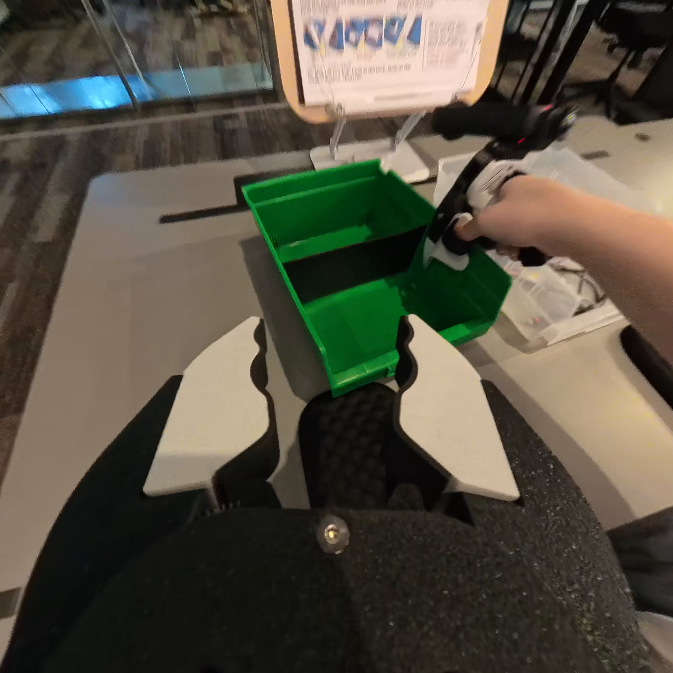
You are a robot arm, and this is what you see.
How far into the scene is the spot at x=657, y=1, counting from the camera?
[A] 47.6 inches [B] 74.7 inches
B

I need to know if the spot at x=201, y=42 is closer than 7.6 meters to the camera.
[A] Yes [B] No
A

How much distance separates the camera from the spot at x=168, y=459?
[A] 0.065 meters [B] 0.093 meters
A

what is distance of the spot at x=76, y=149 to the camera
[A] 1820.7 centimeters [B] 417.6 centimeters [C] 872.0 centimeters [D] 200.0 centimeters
D

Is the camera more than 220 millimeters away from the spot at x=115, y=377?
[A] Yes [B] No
A

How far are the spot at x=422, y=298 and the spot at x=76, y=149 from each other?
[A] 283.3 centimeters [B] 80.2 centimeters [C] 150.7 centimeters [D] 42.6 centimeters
A

